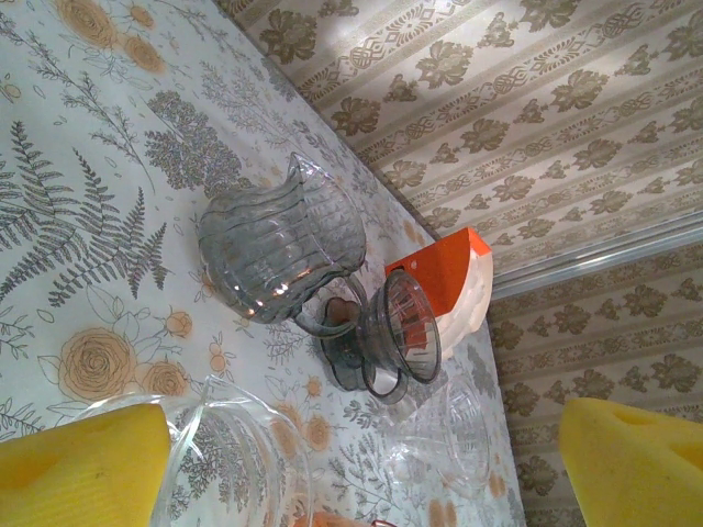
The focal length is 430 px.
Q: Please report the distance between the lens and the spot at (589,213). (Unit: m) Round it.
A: Around 0.80 m.
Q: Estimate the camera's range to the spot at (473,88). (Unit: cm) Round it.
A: Around 57 cm.
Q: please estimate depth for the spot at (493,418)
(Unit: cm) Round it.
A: Around 75 cm.
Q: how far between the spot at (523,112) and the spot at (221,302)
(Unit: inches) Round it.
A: Around 20 in.
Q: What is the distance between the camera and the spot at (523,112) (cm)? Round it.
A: Around 61 cm.
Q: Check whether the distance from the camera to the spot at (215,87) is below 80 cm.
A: Yep.
